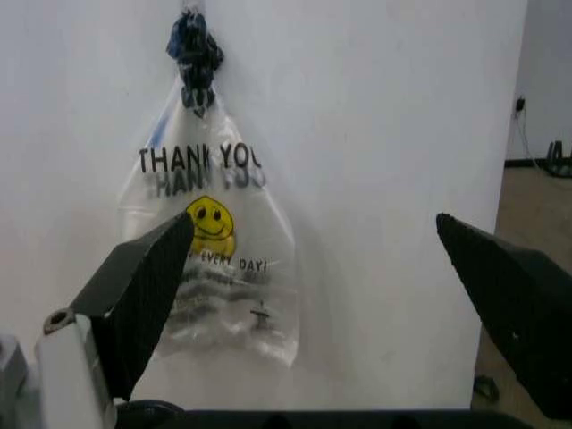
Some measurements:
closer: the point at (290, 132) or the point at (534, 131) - The point at (290, 132).
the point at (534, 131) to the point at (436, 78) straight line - 267.3 cm.
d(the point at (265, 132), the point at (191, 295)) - 26.5 cm.
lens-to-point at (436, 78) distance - 45.9 cm.
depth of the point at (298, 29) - 45.3 cm.
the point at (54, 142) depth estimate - 51.3 cm.
